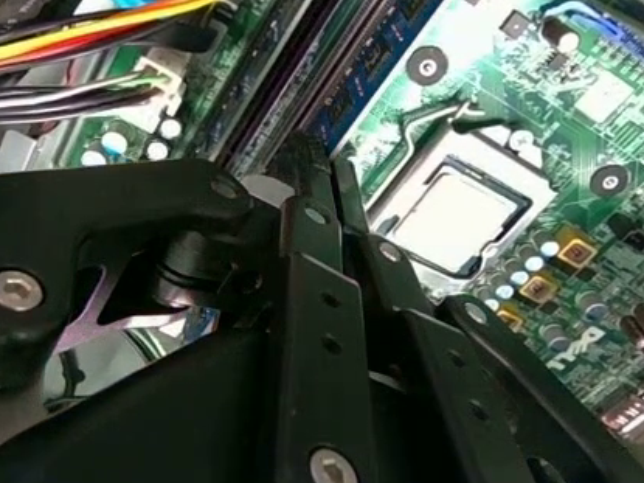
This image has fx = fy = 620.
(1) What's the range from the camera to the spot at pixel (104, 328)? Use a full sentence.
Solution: The range from the camera to the spot at pixel (104, 328) is 103 mm.
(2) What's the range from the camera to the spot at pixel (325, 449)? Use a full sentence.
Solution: The range from the camera to the spot at pixel (325, 449) is 69 mm.
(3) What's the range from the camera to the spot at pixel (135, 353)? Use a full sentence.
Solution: The range from the camera to the spot at pixel (135, 353) is 255 mm.
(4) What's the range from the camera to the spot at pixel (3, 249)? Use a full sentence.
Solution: The range from the camera to the spot at pixel (3, 249) is 75 mm.
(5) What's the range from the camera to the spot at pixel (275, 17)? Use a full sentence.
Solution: The range from the camera to the spot at pixel (275, 17) is 160 mm.
